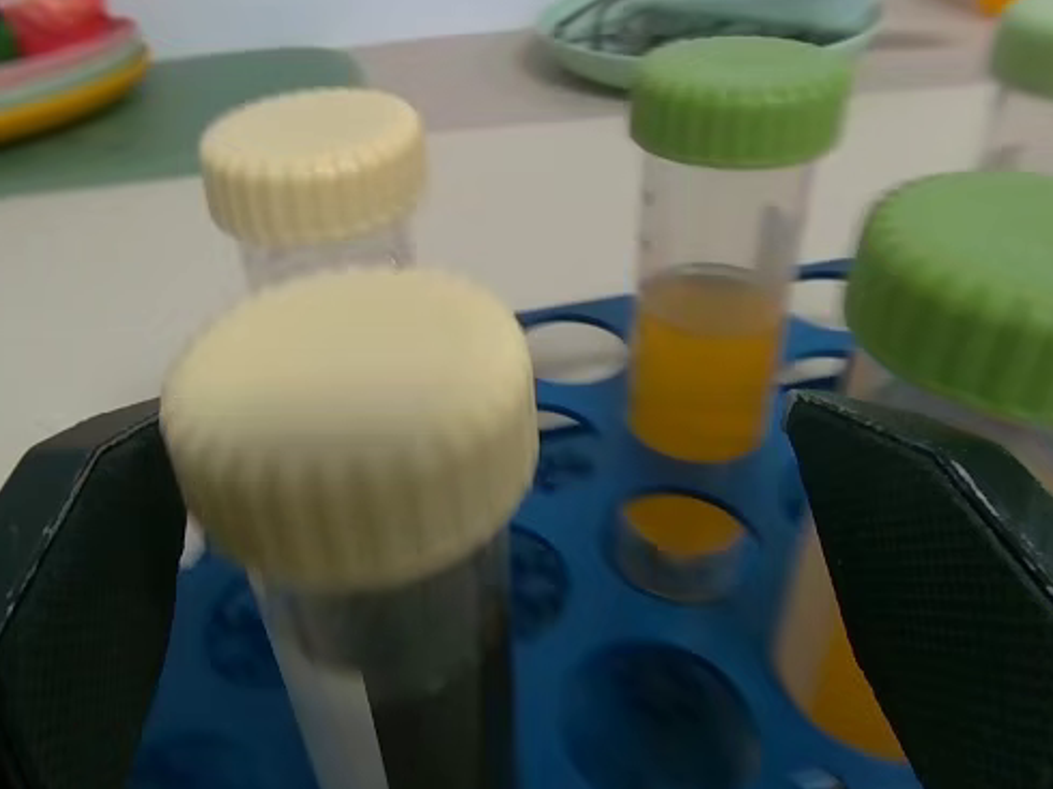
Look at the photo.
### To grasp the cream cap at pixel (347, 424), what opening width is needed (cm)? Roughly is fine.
3 cm

